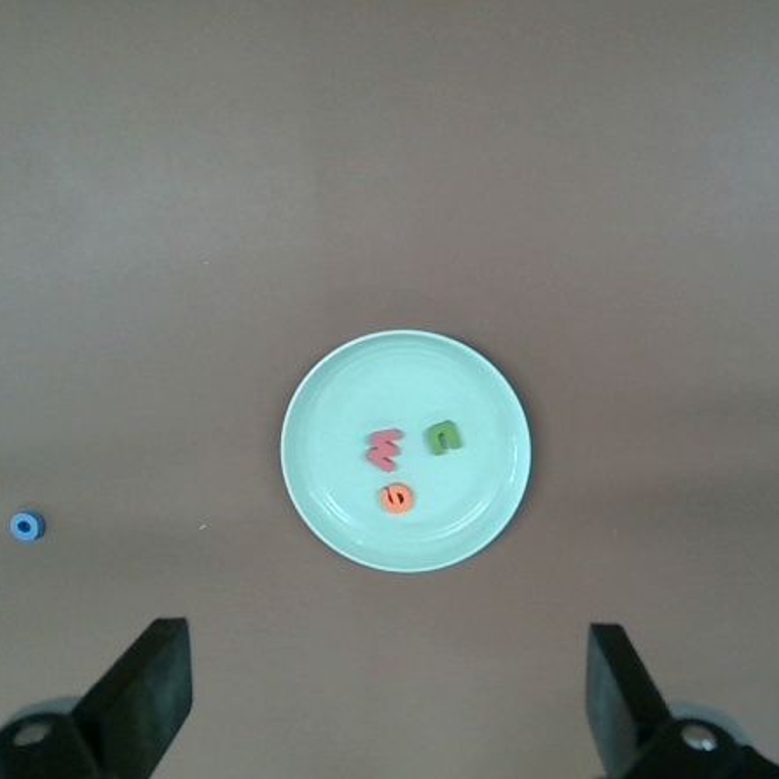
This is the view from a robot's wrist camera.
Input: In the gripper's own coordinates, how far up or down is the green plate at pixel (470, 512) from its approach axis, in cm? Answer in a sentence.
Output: The up/down offset of the green plate at pixel (470, 512) from the tool axis, in the gripper's own frame, is 8.5 centimetres down.
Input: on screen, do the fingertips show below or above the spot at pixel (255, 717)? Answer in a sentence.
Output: In the image, the fingertips are above the spot at pixel (255, 717).
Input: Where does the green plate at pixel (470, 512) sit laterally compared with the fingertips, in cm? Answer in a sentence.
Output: I need to move sideways to line up with the green plate at pixel (470, 512), and the move is 4.0 centimetres right.
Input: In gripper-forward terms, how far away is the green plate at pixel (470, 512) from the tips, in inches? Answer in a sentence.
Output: Only counting the approach direction, the green plate at pixel (470, 512) is forward of the fingertip plane by 15.2 inches.
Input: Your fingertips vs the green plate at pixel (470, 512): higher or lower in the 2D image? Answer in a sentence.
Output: In the 2D image, the fingertips appear lower than the green plate at pixel (470, 512).
